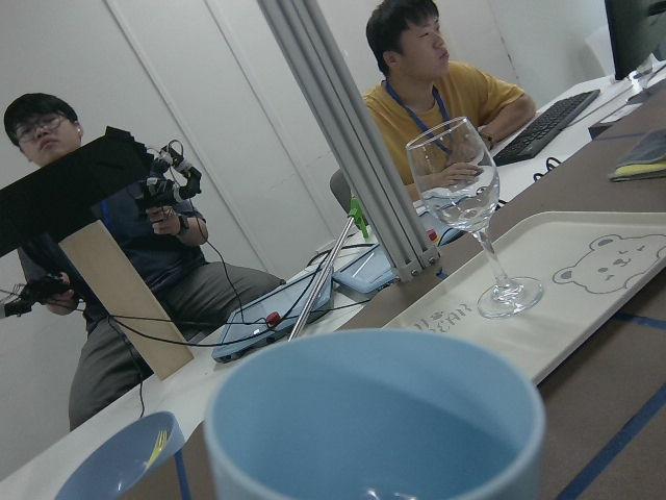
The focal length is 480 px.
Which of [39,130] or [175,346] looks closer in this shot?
[175,346]

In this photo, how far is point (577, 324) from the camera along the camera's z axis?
0.425m

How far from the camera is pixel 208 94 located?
238.6cm

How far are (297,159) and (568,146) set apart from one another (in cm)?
164.0

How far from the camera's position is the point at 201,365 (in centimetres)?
110.2

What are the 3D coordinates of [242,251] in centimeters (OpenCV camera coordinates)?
(-46.8, -0.6, 250.5)

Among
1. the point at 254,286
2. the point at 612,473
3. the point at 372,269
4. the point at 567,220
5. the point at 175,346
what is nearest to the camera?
the point at 612,473

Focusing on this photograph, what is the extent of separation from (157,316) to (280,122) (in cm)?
164.3

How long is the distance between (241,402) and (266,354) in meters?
0.023

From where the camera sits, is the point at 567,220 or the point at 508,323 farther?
the point at 567,220

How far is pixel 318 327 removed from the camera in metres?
0.943

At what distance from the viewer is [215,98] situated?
240.3 cm

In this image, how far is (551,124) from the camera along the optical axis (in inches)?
52.63

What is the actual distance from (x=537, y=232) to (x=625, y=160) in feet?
0.574

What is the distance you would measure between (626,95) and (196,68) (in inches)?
73.36

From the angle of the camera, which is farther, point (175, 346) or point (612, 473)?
point (175, 346)

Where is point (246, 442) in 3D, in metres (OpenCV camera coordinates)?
(-0.034, 0.074, 0.189)

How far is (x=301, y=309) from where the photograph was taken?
1.007 metres

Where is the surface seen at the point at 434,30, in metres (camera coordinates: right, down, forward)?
(0.283, -0.621, 1.355)

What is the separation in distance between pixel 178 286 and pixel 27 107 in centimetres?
71.9

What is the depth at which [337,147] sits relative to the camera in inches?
24.55

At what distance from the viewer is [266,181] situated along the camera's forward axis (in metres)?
2.543

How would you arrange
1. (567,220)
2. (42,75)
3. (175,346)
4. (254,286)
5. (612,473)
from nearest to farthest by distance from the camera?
(612,473) < (567,220) < (175,346) < (254,286) < (42,75)
